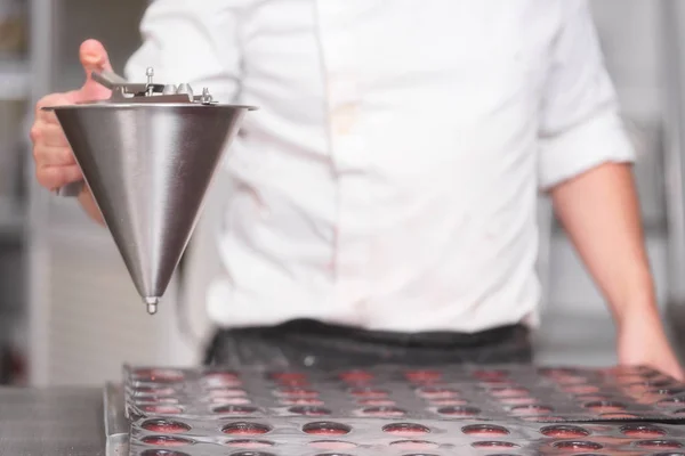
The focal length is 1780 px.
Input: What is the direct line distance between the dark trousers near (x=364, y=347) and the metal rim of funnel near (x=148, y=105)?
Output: 2.0 ft
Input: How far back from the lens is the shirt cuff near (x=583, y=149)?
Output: 7.2 ft
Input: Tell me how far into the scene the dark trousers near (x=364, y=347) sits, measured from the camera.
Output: 6.6 ft
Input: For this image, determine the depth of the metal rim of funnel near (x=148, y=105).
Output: 5.0 ft
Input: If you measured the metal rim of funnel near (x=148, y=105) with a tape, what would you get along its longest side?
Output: 0.6 ft
